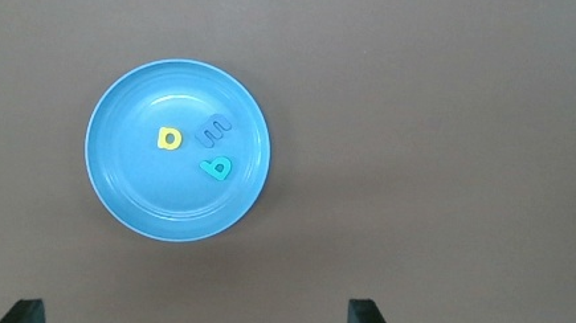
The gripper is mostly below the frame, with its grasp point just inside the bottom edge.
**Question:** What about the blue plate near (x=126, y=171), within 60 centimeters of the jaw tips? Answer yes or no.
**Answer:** yes

